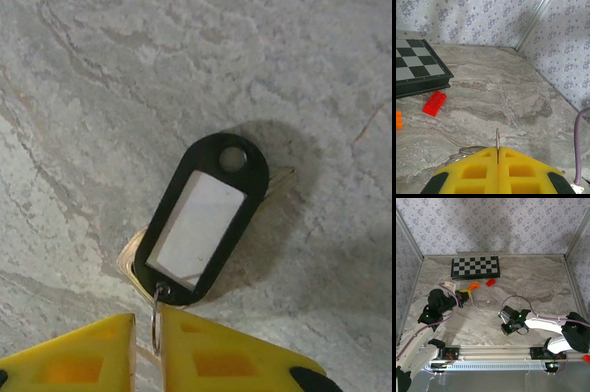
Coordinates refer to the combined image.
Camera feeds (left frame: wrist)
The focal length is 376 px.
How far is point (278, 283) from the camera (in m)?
0.096
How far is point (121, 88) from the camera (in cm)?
9.6
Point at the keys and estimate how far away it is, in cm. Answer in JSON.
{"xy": [199, 224], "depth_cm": 9.8}
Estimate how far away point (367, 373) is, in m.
0.095
